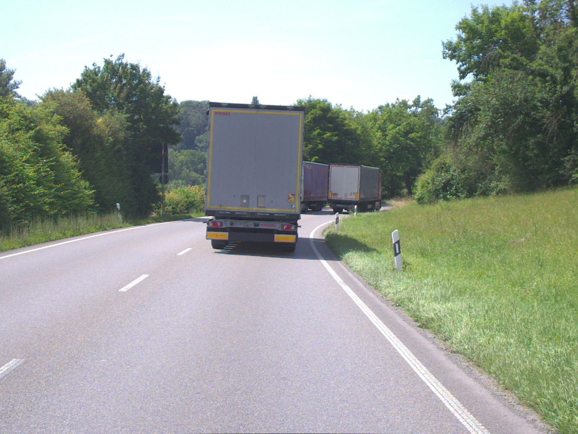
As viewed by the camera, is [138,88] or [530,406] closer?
[530,406]

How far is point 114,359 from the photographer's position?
453 inches

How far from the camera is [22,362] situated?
1112 cm

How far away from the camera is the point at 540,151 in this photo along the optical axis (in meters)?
73.6

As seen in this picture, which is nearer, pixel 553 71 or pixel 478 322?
pixel 478 322

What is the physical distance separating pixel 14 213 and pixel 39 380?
27852 mm

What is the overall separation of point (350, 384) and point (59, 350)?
334 cm

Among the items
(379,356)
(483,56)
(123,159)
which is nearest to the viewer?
(379,356)

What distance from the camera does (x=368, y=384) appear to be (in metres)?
10.3

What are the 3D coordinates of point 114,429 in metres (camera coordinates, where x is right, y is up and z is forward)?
(-1.15, -1.39, 8.14)

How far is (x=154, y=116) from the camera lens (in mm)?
66282

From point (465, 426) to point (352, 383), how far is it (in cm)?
204

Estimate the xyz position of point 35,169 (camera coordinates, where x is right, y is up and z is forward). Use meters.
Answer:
(-8.69, 1.62, 42.43)

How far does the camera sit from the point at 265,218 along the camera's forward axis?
3548cm

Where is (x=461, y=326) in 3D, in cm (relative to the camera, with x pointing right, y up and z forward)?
(190, -119, 1358)

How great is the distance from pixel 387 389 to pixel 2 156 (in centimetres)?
3327

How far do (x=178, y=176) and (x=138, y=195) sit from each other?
11.0 m

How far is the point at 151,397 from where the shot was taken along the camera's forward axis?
374 inches

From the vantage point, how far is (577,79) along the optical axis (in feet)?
230

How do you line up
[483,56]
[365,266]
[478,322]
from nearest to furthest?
1. [478,322]
2. [365,266]
3. [483,56]

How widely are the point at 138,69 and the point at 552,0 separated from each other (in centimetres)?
2782

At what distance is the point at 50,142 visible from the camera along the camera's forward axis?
159ft

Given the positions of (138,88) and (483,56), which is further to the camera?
(483,56)
